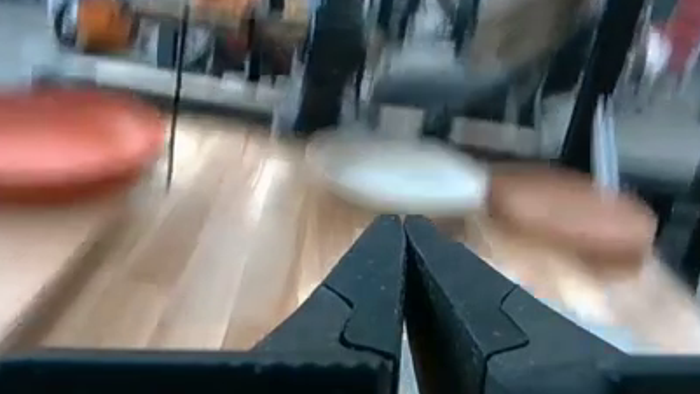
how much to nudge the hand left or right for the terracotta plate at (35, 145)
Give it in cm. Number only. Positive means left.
27
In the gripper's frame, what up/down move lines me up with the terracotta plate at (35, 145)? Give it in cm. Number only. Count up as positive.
-10
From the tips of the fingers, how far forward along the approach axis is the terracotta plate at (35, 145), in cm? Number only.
33
